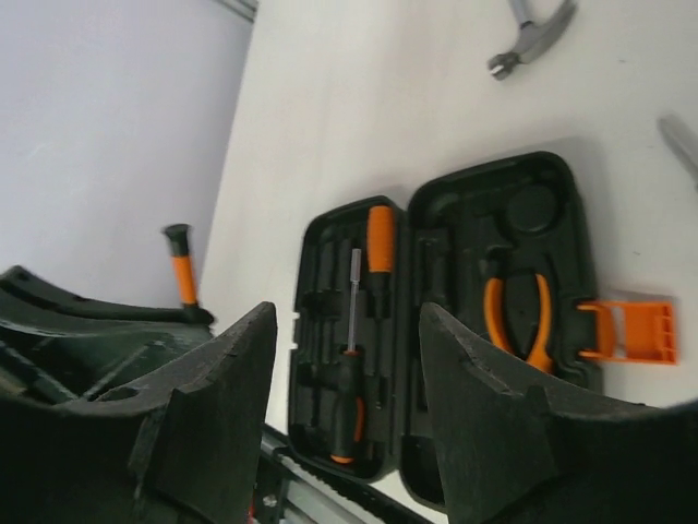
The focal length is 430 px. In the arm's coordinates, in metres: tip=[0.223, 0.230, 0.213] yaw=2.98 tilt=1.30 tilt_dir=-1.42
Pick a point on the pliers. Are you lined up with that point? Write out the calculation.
Pliers: pixel (491, 311)
Where the gripper would land if lowered vertically: (555, 340)
Gap right in the picture ~ -0.043 m
Gap up in the picture ~ 0.023 m
Picture right, in the arm's axes = (cos(yaw), sin(yaw)) = (cos(2.98), sin(2.98)) = (-0.987, 0.161)
Picture up, in the arm's axes = (-sin(yaw), cos(yaw)) = (-0.161, -0.987)
Move = gap right * picture right + gap up * picture up = -0.043 * (-0.987, 0.161) + 0.023 * (-0.161, -0.987) = (0.039, -0.030) m
Goal = tip + move = (0.223, 0.230) + (0.039, -0.030) = (0.262, 0.200) m
Length of the move = sqrt(0.039**2 + (-0.030)**2) = 0.049 m
Lined up (within 0.02 m)? 0.049 >= 0.02, so no
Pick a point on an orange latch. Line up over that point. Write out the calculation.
Orange latch: pixel (648, 321)
Where the gripper would land if lowered vertically: (555, 340)
Gap right in the picture ~ 0.047 m
Gap up in the picture ~ 0.010 m
Picture right, in the arm's axes = (cos(yaw), sin(yaw)) = (cos(2.98), sin(2.98)) = (-0.987, 0.161)
Picture up, in the arm's axes = (-sin(yaw), cos(yaw)) = (-0.161, -0.987)
Move = gap right * picture right + gap up * picture up = 0.047 * (-0.987, 0.161) + 0.010 * (-0.161, -0.987) = (-0.048, -0.002) m
Goal = tip + move = (0.223, 0.230) + (-0.048, -0.002) = (0.175, 0.228) m
Length of the move = sqrt((-0.048)**2 + (-0.002)**2) = 0.048 m
Lined up before moving (within 0.02 m)? 0.048 >= 0.02, so no
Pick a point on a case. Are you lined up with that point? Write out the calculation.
Case: pixel (503, 218)
Where the gripper would land if lowered vertically: (555, 340)
Gap right in the picture ~ -0.036 m
Gap up in the picture ~ 0.097 m
Picture right, in the arm's axes = (cos(yaw), sin(yaw)) = (cos(2.98), sin(2.98)) = (-0.987, 0.161)
Picture up, in the arm's axes = (-sin(yaw), cos(yaw)) = (-0.161, -0.987)
Move = gap right * picture right + gap up * picture up = -0.036 * (-0.987, 0.161) + 0.097 * (-0.161, -0.987) = (0.020, -0.102) m
Goal = tip + move = (0.223, 0.230) + (0.020, -0.102) = (0.243, 0.128) m
Length of the move = sqrt(0.020**2 + (-0.102)**2) = 0.104 m
Lined up (within 0.02 m)? 0.104 >= 0.02, so no
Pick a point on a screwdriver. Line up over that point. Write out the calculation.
Screwdriver: pixel (347, 409)
Where the gripper would land if lowered vertically: (555, 340)
Gap right in the picture ~ -0.193 m
Gap up in the picture ~ -0.050 m
Picture right, in the arm's axes = (cos(yaw), sin(yaw)) = (cos(2.98), sin(2.98)) = (-0.987, 0.161)
Picture up, in the arm's axes = (-sin(yaw), cos(yaw)) = (-0.161, -0.987)
Move = gap right * picture right + gap up * picture up = -0.193 * (-0.987, 0.161) + (-0.050) * (-0.161, -0.987) = (0.199, 0.018) m
Goal = tip + move = (0.223, 0.230) + (0.199, 0.018) = (0.422, 0.248) m
Length of the move = sqrt(0.199**2 + 0.018**2) = 0.200 m
Lined up before moving (within 0.02 m)? 0.200 >= 0.02, so no
